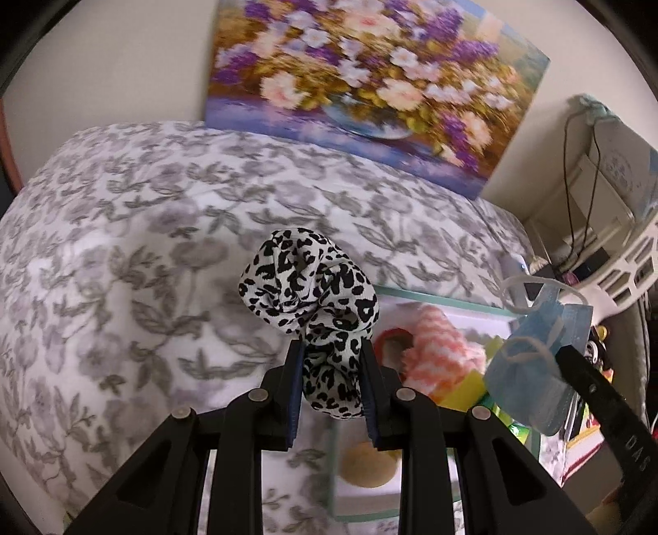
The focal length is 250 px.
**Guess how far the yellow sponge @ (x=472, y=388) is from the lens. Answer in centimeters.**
16.8 centimeters

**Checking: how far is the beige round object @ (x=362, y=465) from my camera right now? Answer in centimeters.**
17.1 centimeters

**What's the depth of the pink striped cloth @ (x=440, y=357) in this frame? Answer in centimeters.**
20.0 centimeters

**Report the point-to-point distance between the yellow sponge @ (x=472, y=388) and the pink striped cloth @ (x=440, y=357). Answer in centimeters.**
4.2 centimeters

